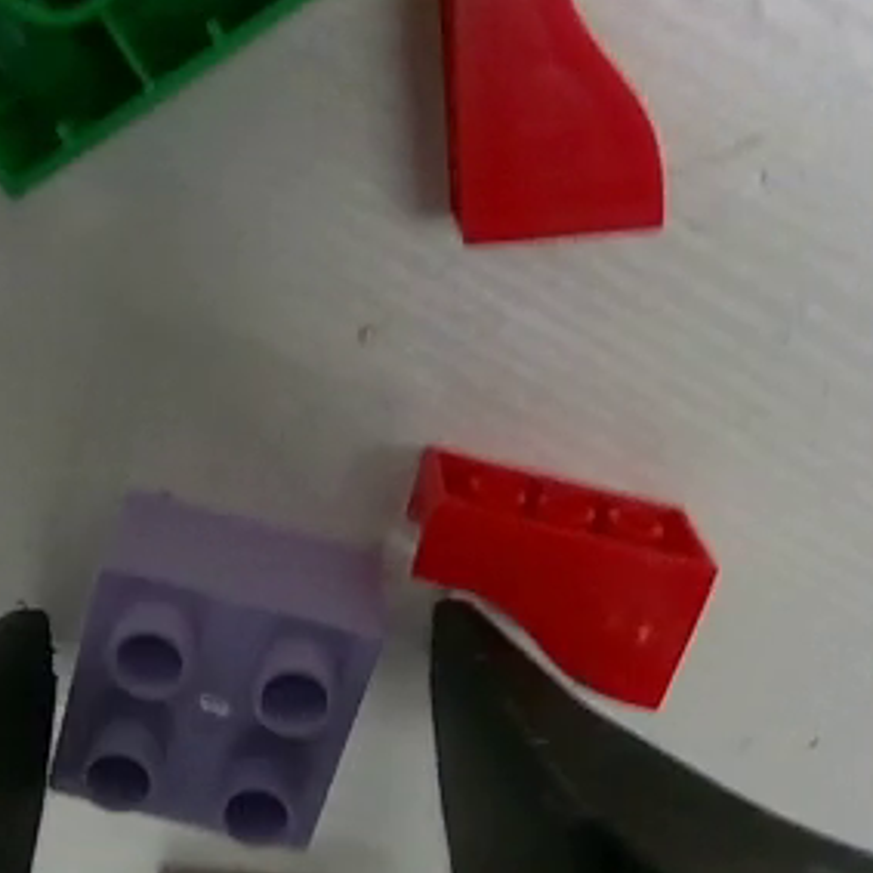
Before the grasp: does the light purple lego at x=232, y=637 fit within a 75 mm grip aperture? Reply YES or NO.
YES
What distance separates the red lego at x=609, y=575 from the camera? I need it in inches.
5 in
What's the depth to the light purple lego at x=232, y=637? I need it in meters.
0.13 m
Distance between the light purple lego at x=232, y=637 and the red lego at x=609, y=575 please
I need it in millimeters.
41 mm
